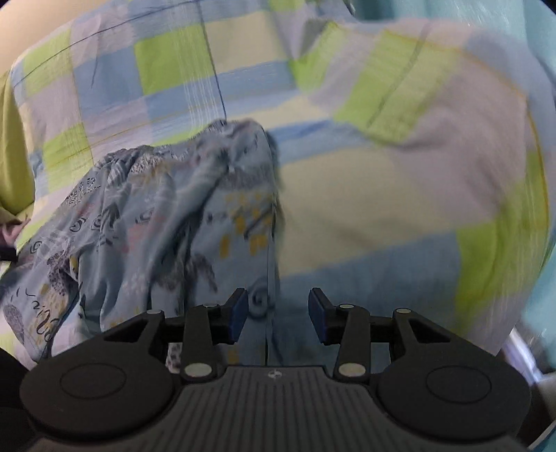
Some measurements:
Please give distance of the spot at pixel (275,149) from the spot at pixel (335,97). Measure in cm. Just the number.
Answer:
15.3
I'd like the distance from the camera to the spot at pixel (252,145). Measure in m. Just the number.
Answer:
0.301
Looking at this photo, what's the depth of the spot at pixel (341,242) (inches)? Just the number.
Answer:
7.5
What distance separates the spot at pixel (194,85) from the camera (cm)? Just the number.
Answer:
49.8
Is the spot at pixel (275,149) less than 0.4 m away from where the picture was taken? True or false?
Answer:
true
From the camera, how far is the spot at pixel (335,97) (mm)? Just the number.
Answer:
347
